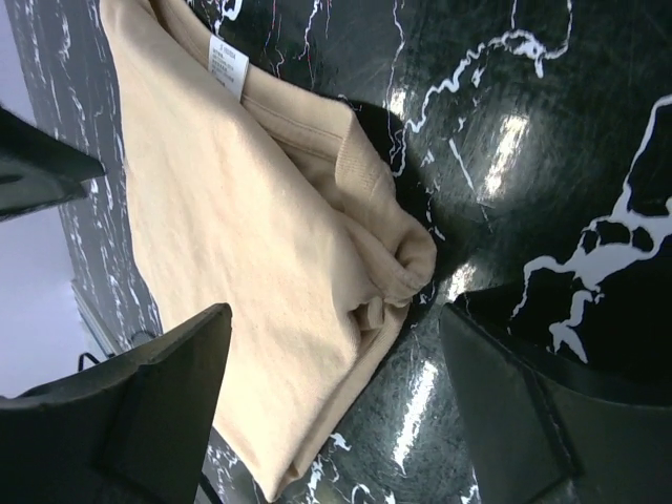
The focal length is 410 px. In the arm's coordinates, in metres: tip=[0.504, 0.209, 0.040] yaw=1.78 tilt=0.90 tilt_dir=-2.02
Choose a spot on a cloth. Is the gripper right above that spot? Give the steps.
Cloth: pixel (265, 210)
Where the gripper would land: (389, 283)
Error right in the image ≈ -0.045 m
Error up in the image ≈ 0.029 m
Image right, in the arm's axes = (cos(yaw), sin(yaw)) = (cos(1.78), sin(1.78)) = (-0.208, 0.978)
Image up, in the arm's axes = (-sin(yaw), cos(yaw)) = (-0.978, -0.208)
Move = error right × image right + error up × image up = -0.045 × (-0.208, 0.978) + 0.029 × (-0.978, -0.208) = (-0.019, -0.050) m
New position = tip + move = (0.504, 0.209) + (-0.019, -0.050) = (0.485, 0.159) m
Length of the move = √((-0.019)² + (-0.050)²) = 0.053 m
Lined up (within 0.02 m)? 0.053 ≥ 0.02, so no
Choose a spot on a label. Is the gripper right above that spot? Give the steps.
Label: pixel (227, 63)
Where the gripper would land: (389, 283)
Error right in the image ≈ -0.098 m
Error up in the image ≈ 0.089 m
Image right, in the arm's axes = (cos(yaw), sin(yaw)) = (cos(1.78), sin(1.78)) = (-0.208, 0.978)
Image up, in the arm's axes = (-sin(yaw), cos(yaw)) = (-0.978, -0.208)
Move = error right × image right + error up × image up = -0.098 × (-0.208, 0.978) + 0.089 × (-0.978, -0.208) = (-0.067, -0.114) m
New position = tip + move = (0.504, 0.209) + (-0.067, -0.114) = (0.437, 0.095) m
Length of the move = √((-0.067)² + (-0.114)²) = 0.132 m
Lined up (within 0.02 m)? 0.132 ≥ 0.02, so no
